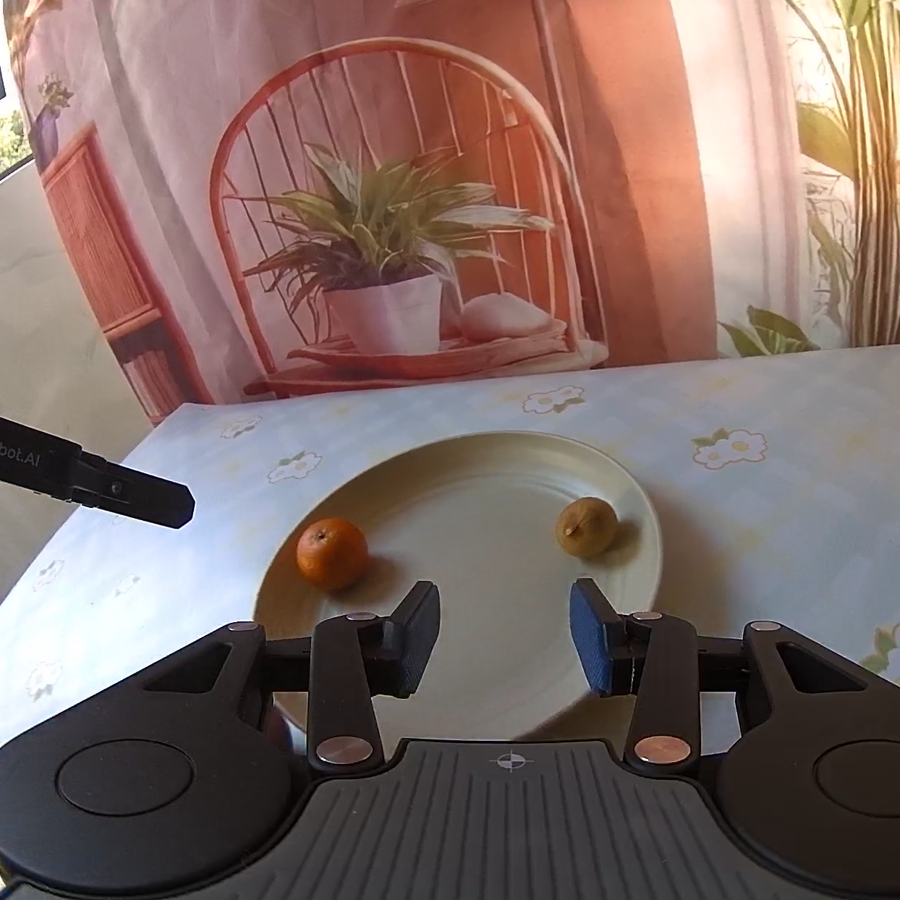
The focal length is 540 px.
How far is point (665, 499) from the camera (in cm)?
27.5
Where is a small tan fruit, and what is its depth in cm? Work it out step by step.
Pixel: (584, 529)
Edges: (564, 550), (609, 504)
Apparent span = sqrt((609 - 564)^2 + (550 - 504)^2) = 64 px
Physical span: about 2.9 cm
Distance = focal length * physical span / apparent span = 540 * 2.9 / 64 = 24.5 cm
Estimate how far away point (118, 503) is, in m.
0.166
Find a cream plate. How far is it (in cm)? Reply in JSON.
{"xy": [463, 513], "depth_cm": 29.6}
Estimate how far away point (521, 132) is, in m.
0.397
